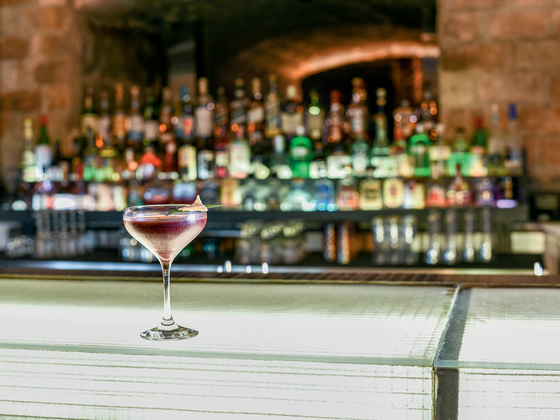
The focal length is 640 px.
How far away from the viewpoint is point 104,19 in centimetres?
356

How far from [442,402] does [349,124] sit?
2.59 metres

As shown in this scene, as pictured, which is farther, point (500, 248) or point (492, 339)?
point (500, 248)

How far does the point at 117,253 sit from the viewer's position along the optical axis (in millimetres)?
3015

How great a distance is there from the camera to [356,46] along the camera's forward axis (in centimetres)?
354

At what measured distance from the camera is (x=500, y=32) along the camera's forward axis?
2942 mm

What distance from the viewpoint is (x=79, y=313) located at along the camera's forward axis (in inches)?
32.6

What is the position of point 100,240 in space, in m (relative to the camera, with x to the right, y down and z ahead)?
(-0.96, 0.17, 3.41)

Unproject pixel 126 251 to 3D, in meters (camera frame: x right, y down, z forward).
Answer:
(-0.68, 0.18, 2.80)

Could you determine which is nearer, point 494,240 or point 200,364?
point 200,364

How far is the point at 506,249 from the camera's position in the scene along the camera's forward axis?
293 centimetres

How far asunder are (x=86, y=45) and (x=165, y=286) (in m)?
3.10

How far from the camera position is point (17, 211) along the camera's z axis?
122 inches

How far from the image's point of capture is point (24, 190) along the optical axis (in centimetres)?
338

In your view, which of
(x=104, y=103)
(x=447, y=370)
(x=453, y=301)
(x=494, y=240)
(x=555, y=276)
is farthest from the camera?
(x=104, y=103)

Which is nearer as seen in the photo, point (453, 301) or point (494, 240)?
point (453, 301)

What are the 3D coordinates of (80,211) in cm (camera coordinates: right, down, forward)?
(-93, 1, 297)

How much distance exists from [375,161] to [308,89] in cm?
83

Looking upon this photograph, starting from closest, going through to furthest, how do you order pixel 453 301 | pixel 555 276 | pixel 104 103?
pixel 453 301
pixel 555 276
pixel 104 103

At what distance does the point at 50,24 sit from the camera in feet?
11.3

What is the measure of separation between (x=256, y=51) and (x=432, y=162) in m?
1.26

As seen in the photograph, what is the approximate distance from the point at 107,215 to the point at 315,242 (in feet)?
3.42

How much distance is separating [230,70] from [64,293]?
2.72 metres
